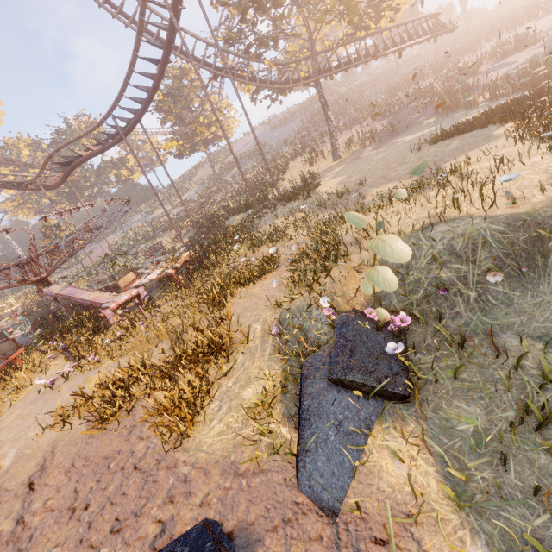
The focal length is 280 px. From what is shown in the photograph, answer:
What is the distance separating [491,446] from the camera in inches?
91.4

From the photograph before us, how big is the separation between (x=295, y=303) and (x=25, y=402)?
704cm

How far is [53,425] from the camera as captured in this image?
16.4ft

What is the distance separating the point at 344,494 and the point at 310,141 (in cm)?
3789

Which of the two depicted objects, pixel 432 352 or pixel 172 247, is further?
pixel 172 247

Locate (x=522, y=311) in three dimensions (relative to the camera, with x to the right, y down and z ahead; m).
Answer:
(3.04, 0.44, 3.41)

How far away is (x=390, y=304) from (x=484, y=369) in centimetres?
157

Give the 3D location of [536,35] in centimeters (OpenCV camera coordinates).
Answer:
(2143, -1980, 2275)

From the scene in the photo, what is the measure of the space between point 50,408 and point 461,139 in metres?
15.1

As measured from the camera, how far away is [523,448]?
222 cm

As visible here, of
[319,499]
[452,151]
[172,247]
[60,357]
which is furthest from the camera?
[172,247]

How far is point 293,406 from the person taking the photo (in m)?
3.57

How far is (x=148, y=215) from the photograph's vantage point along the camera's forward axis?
57469mm

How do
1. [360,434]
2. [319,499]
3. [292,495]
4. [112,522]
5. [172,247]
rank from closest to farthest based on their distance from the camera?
[319,499] < [292,495] < [360,434] < [112,522] < [172,247]

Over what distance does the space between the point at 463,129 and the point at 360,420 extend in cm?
1318

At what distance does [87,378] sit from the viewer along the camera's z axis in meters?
6.41

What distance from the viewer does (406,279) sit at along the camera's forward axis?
4246mm

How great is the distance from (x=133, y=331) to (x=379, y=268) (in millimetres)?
7190

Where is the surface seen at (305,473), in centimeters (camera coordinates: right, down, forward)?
(27, 183, 255)

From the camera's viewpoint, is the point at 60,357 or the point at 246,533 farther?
the point at 60,357

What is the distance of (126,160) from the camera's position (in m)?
50.3

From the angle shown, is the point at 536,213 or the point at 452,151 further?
the point at 452,151

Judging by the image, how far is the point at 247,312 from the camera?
601 cm
